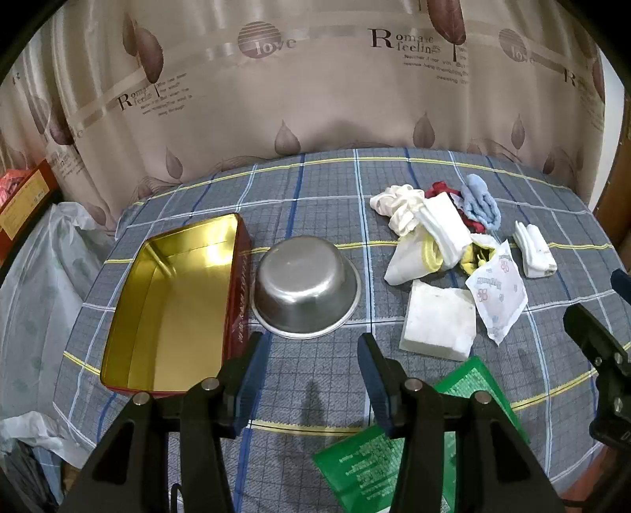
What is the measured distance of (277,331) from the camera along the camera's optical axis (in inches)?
9.71

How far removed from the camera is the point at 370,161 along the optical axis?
419 mm

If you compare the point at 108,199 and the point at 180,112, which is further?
the point at 108,199

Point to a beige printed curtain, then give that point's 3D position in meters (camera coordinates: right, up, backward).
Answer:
(316,99), at (0.009, 0.315, -0.361)

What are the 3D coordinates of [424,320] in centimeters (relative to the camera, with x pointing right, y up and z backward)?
(10.3, -4.4, -20.0)

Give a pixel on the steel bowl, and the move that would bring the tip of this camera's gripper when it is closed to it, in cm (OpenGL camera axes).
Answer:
[306,284], offset (-0.5, 2.3, -10.0)

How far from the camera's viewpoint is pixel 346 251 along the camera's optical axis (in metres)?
0.304

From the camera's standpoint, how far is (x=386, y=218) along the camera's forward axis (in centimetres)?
33.1

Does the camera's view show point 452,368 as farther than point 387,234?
No

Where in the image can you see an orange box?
[24, 197]

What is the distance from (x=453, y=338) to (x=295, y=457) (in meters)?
0.173

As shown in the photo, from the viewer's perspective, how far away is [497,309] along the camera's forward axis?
0.192m

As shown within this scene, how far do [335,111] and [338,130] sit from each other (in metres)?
0.042

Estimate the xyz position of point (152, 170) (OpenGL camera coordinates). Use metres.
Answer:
(-0.414, 0.264, -0.492)

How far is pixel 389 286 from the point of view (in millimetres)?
261

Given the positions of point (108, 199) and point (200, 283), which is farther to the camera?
point (108, 199)

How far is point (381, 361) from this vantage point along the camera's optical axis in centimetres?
8.9

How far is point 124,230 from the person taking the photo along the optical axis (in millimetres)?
459

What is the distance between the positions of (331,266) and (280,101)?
339 mm

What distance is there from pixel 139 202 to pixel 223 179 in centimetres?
29.0
